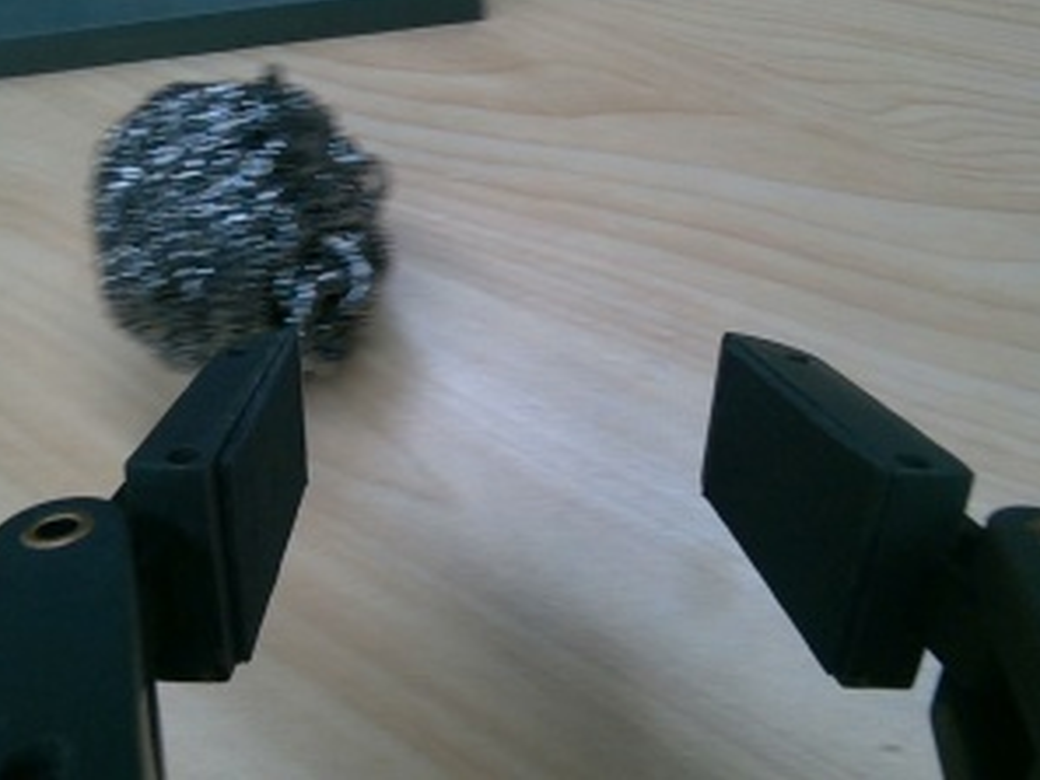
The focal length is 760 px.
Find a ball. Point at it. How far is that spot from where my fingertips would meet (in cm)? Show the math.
Where the fingertips would meet: pixel (503, 404), depth ≈ 11.2 cm
Ball: pixel (232, 236), depth ≈ 13.4 cm
Forward = object depth - fingertip depth = 13.4 - 11.2 = 2.2 cm
Right of the fingertips ≈ -4.6 cm
Down from the fingertips ≈ -2.8 cm
Straight-line distance = √(forward² + right² + down²) = √(2.2² + (-4.6)² + (-2.8)²) = 5.8 cm
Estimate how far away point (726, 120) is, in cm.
20.5
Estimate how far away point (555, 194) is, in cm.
19.5
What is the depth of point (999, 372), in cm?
15.8
